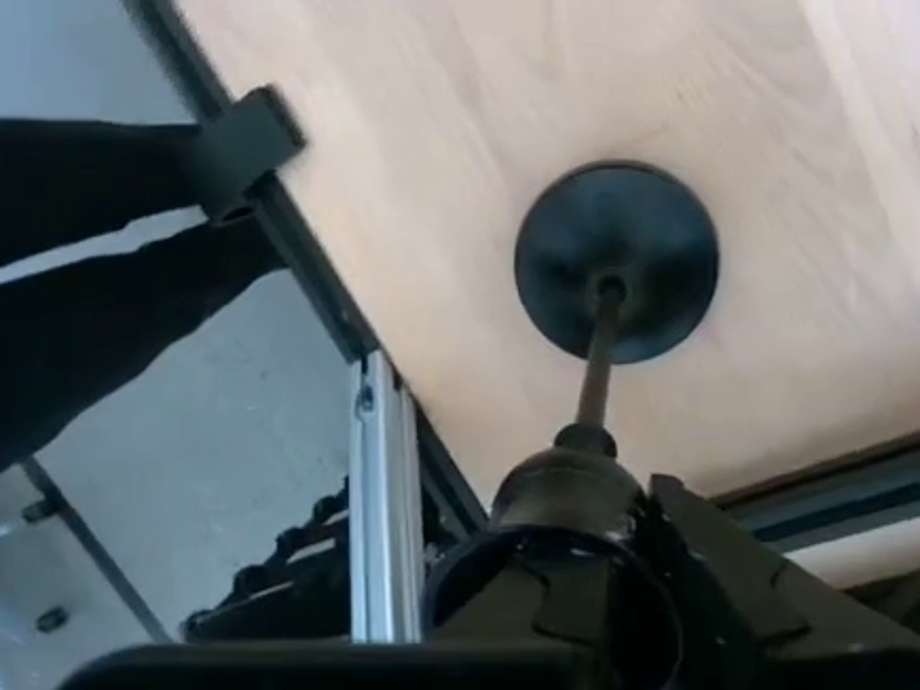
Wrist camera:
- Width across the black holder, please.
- 6.8 centimetres.
